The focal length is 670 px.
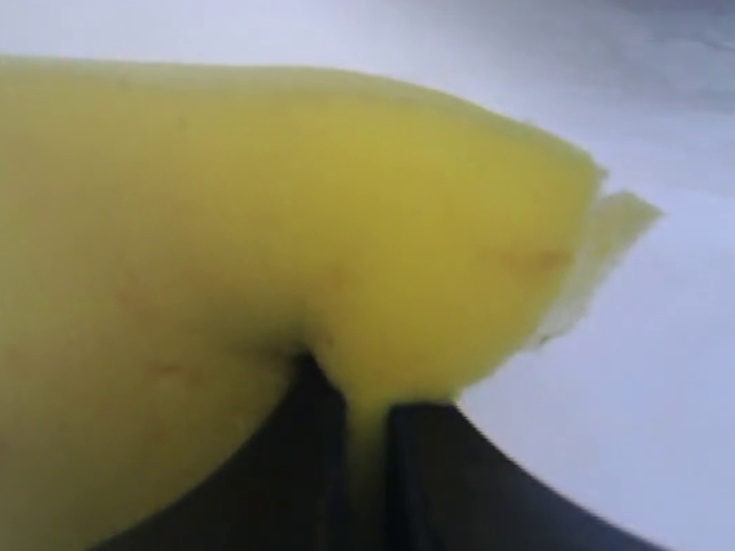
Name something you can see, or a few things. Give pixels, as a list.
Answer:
- sponge (236, 258)

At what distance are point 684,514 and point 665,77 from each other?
9.6cm

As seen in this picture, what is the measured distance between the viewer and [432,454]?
8.0 centimetres

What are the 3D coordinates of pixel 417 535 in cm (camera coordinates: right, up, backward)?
(0.4, -2.3, -6.2)

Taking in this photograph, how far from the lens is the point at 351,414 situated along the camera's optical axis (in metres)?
0.10

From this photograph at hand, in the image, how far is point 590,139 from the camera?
0.14 metres

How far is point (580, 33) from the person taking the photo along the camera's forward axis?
0.13 m

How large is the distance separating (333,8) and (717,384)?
11.3 centimetres

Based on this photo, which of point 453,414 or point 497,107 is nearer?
point 453,414

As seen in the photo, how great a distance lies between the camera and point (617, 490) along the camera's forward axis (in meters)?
0.16

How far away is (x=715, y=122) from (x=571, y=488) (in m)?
0.08

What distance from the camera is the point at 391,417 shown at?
0.294 feet

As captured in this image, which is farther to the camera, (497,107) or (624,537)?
(497,107)

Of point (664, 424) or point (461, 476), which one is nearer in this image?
point (461, 476)

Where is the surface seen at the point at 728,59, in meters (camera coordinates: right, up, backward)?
(0.069, 0.041, -0.129)

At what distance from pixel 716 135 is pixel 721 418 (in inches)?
2.41

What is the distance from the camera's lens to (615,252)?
141mm

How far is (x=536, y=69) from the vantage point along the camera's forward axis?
0.434ft
